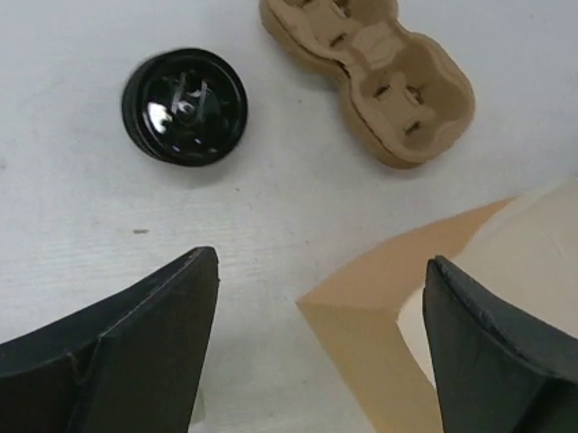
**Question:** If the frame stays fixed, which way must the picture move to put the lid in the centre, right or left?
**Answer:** right

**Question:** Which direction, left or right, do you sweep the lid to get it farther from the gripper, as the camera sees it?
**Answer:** left

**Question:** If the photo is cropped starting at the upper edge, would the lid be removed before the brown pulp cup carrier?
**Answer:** no

